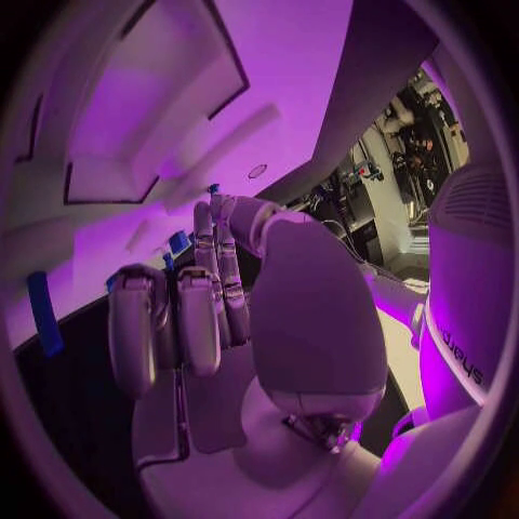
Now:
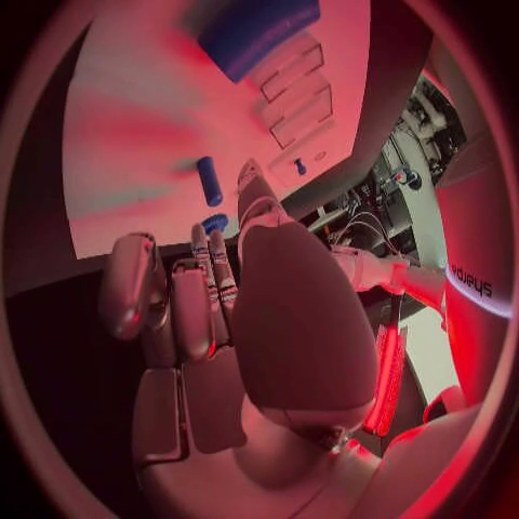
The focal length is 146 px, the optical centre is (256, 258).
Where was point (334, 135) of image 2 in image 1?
[281, 135]
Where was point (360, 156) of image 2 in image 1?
[323, 158]
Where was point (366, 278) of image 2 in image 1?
hidden
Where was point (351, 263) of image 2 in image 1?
hidden
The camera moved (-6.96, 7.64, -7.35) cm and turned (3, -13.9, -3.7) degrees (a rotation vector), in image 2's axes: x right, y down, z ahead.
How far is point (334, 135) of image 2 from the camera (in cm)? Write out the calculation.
In image 1: (281, 135)
Lens distortion: too large to triangulate
Depth: about 17.8 cm
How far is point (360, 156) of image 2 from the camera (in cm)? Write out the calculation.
In image 1: (323, 158)
Lens distortion: too large to triangulate
Depth: about 29.4 cm
